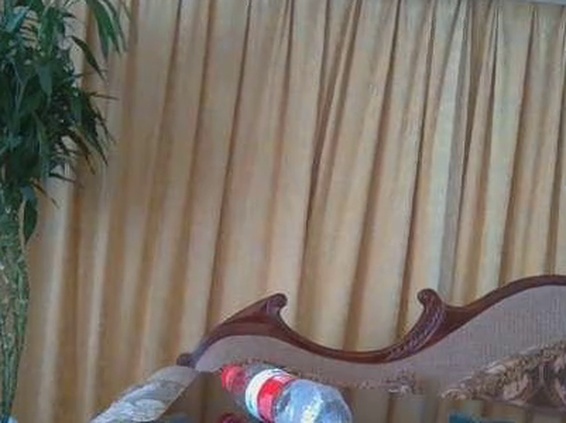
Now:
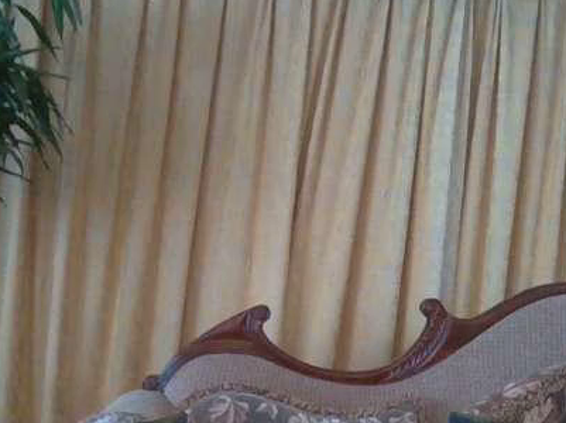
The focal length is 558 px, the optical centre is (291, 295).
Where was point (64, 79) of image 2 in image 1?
[110, 98]
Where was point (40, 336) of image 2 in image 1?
[83, 320]
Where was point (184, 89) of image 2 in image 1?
[210, 102]
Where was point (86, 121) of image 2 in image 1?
[125, 131]
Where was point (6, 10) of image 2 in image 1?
[62, 40]
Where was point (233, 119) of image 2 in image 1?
[254, 128]
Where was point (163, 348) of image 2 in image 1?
[191, 331]
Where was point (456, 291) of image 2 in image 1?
[454, 281]
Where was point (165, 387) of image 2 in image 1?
[196, 363]
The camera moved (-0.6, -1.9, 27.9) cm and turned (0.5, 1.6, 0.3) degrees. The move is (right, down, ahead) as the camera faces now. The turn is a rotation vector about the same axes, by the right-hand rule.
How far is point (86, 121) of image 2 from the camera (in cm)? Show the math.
Same point in image 1: (125, 131)
Lens distortion: small
Corrected for the turn = (125, 131) rotated by (-0.5, -1.6, -0.3) degrees = (107, 136)
Shift in x = 107 − 86 = 21 px
Pixels from centre = 107 − 291 = -184 px
Depth = (focal length × move right − pixels from centre × move ahead) / shift = (558 × (-0.6) − (-184) × 27.9) / 21 = (-334.8 − (-5133.6)) / 21 = 4798.8 / 21 = 228.5 cm
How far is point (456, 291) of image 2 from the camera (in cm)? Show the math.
Same point in image 1: (454, 281)
Lens distortion: small
Corrected for the turn = (454, 281) rotated by (-0.5, -1.6, -0.3) degrees = (437, 285)
Shift in x = 437 − 456 = -19 px
Pixels from centre = 437 − 291 = 146 px
Depth = (focal length × move right − pixels from centre × move ahead) / shift = (558 × (-0.6) − 146 × 27.9) / (-19) = (-334.8 − 4073.4) / (-19) = -4408.2 / (-19) = 232.0 cm
